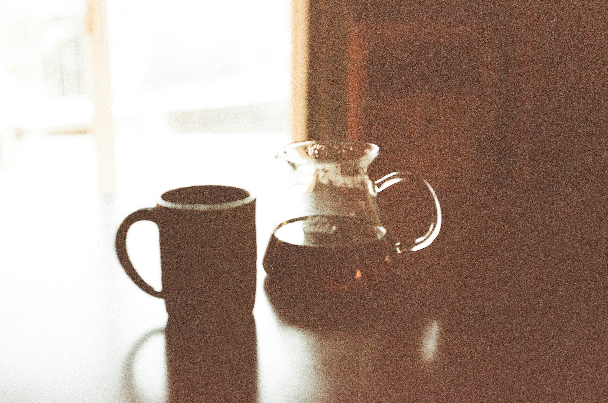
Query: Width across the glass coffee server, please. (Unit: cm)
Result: 14.6
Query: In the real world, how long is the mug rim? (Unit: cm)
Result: 7.8
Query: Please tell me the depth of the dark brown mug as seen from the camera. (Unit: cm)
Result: 67.3
